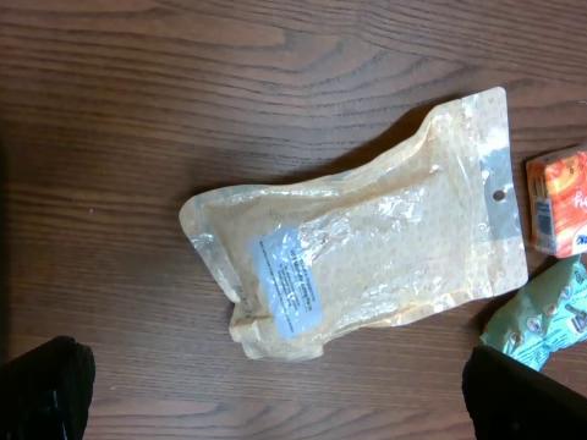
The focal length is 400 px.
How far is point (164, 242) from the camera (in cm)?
28.4
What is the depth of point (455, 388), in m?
0.345
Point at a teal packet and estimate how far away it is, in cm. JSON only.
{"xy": [554, 317], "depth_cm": 29.8}
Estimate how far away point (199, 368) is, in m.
0.311
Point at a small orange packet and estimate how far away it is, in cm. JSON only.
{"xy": [572, 177], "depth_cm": 28.0}
